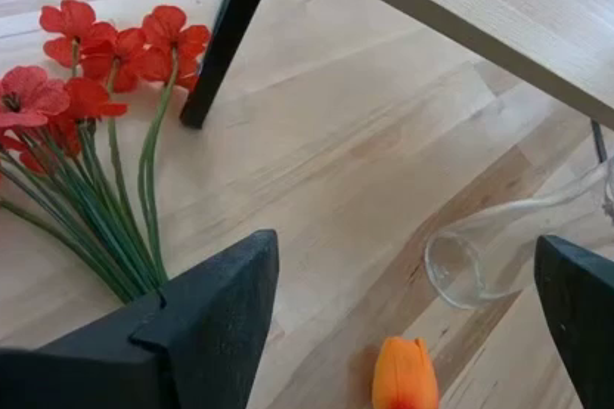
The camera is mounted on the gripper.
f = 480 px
1. If a reach ended at the vase at (611, 208) instead of the orange tulip at (405, 394), which way must the arm go to fix it, right or left?
left
2. Rotate the picture 90 degrees clockwise. Does the orange tulip at (405, 394) end up below or above the vase at (611, 208)?
above
